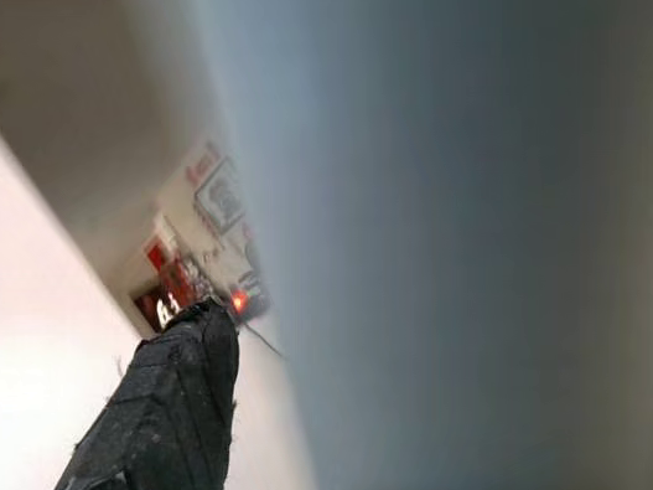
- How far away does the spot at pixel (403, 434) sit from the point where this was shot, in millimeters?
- It's 57 mm away.
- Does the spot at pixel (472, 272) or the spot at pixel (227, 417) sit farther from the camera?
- The spot at pixel (227, 417) is the farther one.
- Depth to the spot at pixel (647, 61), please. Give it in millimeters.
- Roughly 54 mm from the viewpoint.
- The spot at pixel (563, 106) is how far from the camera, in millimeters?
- It's 44 mm away.
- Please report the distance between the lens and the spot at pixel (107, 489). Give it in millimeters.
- 60 mm from the camera.
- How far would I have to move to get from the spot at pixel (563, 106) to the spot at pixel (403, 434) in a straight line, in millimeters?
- Close to 38 mm.
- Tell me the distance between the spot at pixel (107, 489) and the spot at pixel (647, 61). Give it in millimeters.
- Straight line: 79 mm.
